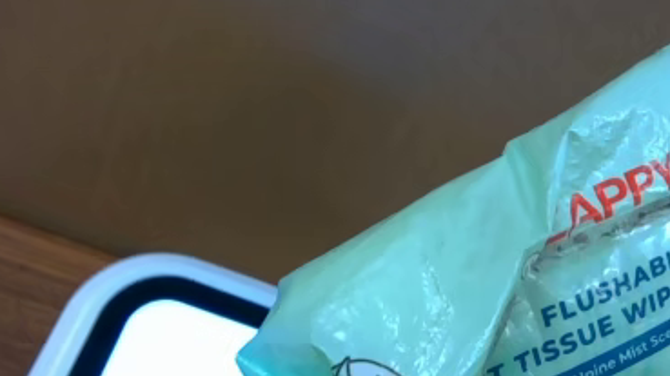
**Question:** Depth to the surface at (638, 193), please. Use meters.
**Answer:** ~0.095 meters

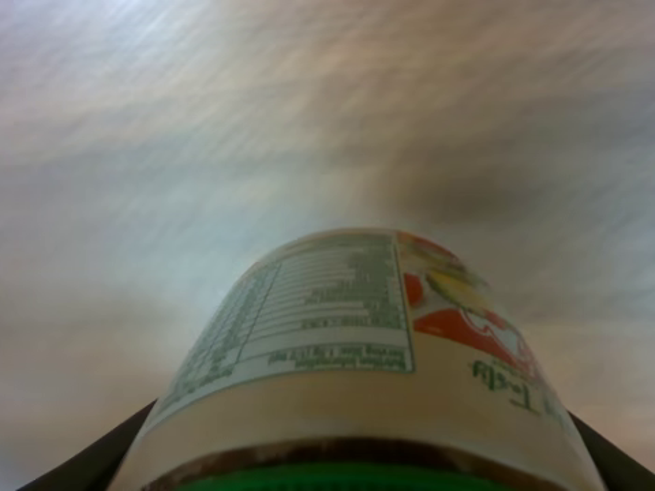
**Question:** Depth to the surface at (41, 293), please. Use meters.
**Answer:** ~0.176 meters

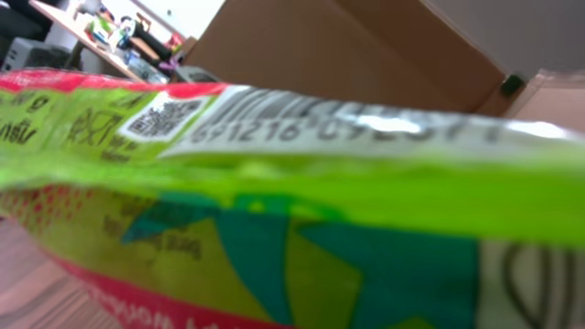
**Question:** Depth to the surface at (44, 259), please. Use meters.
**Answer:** ~0.357 meters

